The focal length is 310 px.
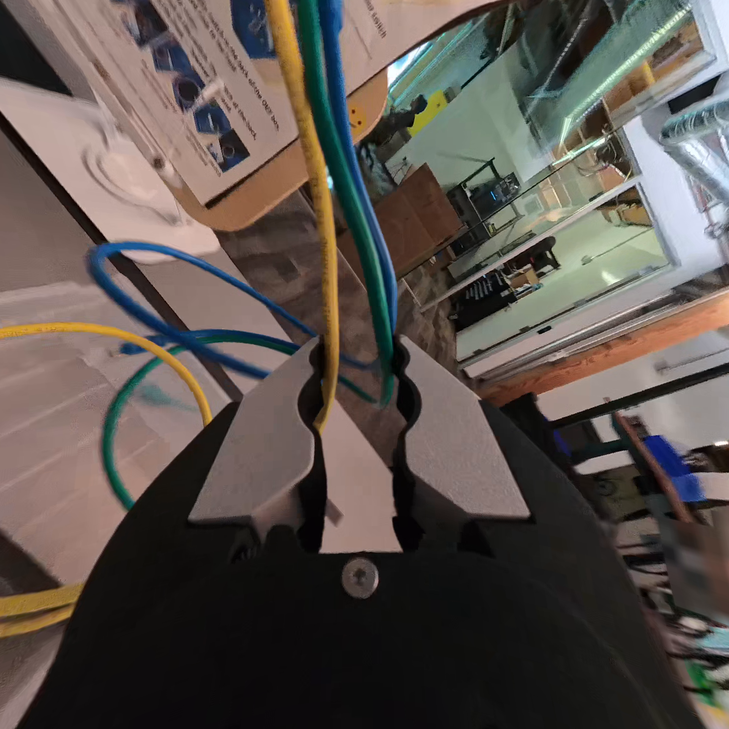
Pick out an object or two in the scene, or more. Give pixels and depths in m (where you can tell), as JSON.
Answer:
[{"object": "green cord", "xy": [347, 189]}, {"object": "printed sheet", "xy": [221, 98], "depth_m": 0.281}, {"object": "blue cord", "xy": [339, 118]}, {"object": "yellow cord", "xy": [325, 236]}]

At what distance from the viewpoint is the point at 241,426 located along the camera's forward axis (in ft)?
0.282

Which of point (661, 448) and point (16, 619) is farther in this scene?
point (661, 448)

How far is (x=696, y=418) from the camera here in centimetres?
412.5

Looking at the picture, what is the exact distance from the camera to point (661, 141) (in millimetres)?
2350

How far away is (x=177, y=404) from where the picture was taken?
0.339 metres

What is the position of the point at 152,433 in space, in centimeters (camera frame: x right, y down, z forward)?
(-21.4, 6.9, 30.8)

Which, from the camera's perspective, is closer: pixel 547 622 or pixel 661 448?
pixel 547 622

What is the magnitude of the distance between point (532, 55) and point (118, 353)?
7137 mm

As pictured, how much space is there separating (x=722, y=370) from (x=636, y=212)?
15.469 ft

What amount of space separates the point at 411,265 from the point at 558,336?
2.239 metres

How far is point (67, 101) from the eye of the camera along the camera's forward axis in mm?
386

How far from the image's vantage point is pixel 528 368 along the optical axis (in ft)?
14.464

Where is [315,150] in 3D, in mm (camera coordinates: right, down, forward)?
(-15, -66, 94)

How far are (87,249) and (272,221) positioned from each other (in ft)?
6.339

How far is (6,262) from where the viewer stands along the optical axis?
0.276m

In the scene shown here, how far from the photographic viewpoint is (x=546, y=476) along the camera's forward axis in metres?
0.072

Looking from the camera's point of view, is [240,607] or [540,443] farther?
[540,443]
